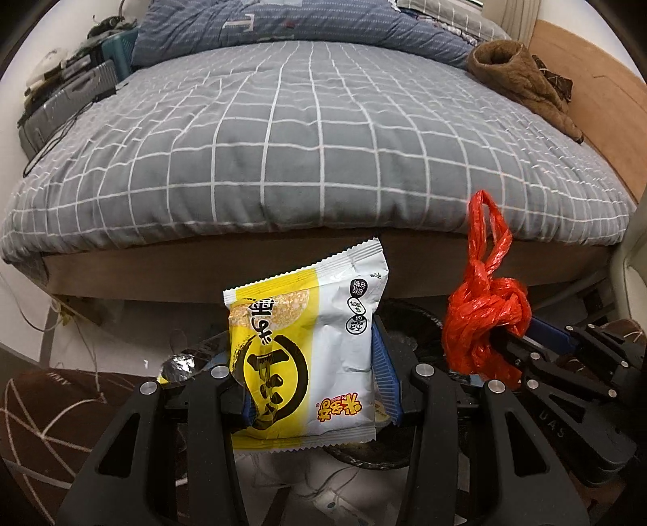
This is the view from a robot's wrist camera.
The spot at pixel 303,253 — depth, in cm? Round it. approx. 28 centimetres
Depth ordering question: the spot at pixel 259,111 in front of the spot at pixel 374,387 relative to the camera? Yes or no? no
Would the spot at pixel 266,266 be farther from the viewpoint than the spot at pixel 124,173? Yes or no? yes
